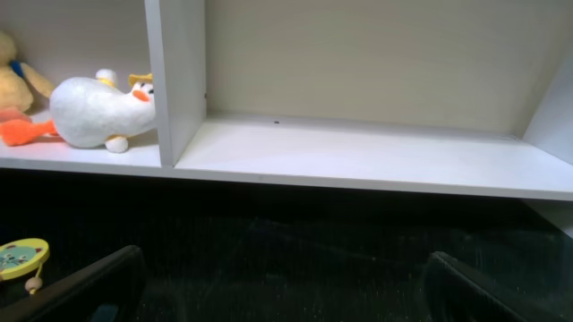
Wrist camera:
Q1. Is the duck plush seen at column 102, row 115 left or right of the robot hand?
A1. Left!

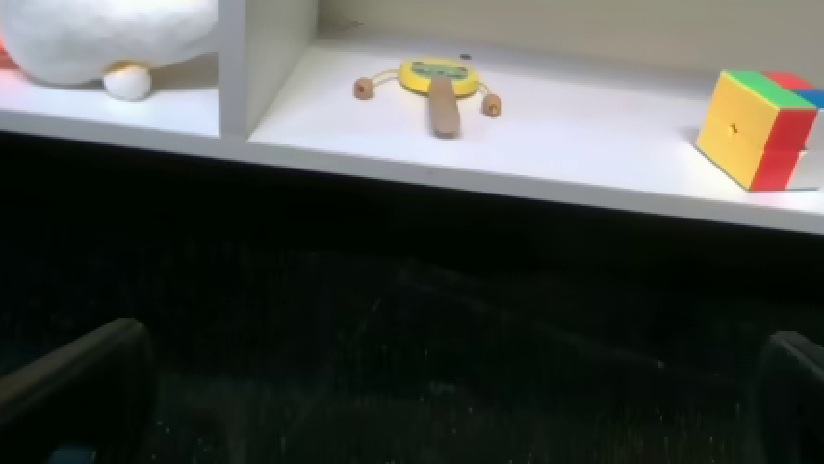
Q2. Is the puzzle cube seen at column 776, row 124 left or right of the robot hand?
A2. Right!

